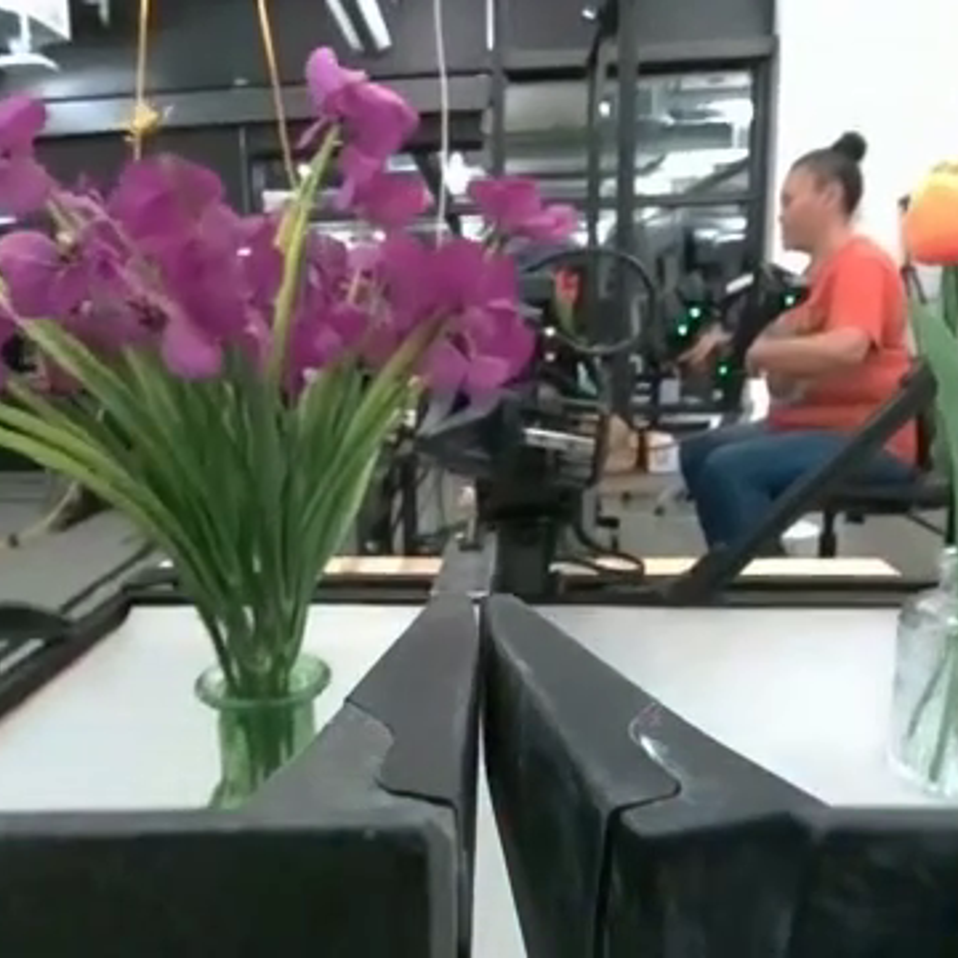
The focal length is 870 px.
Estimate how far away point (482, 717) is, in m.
0.089
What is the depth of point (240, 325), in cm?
22.9
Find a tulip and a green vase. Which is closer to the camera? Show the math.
Tulip: at (946, 224), depth: about 38.9 cm
Green vase: at (264, 722), depth: about 29.6 cm
Compare the depths: 29.6 < 38.9
Closer: green vase
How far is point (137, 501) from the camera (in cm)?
27.0
